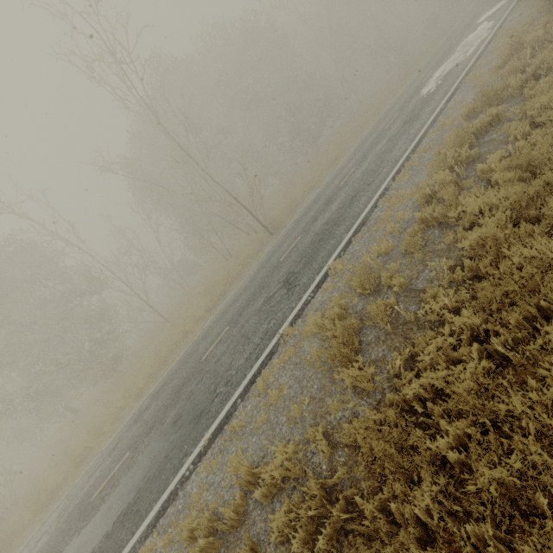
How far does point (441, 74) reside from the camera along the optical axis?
47.9 ft

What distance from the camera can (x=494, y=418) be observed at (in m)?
2.96

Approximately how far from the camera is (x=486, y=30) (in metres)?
14.6

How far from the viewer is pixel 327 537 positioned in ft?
10.5

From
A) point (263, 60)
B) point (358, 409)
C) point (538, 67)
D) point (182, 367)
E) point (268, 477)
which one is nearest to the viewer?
point (268, 477)

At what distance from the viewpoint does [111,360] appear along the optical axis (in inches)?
811

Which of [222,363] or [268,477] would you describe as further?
[222,363]

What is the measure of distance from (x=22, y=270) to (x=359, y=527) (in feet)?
88.8

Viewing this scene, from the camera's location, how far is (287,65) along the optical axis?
31.1m

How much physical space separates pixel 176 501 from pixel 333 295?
18.1 feet

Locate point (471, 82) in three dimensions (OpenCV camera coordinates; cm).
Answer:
(783, -779, 1111)

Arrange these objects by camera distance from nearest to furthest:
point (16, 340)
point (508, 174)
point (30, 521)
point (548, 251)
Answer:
point (548, 251), point (508, 174), point (30, 521), point (16, 340)

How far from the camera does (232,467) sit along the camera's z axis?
5.29 m

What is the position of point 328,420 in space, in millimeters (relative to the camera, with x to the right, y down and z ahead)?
(844, 2323, 4465)

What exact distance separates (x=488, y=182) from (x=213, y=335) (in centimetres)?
979

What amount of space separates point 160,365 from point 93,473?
5250 mm

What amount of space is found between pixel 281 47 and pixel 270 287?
101 ft

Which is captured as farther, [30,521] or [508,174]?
[30,521]

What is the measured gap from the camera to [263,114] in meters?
33.2

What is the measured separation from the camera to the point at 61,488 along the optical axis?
12.4 m

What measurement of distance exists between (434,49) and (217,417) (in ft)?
111
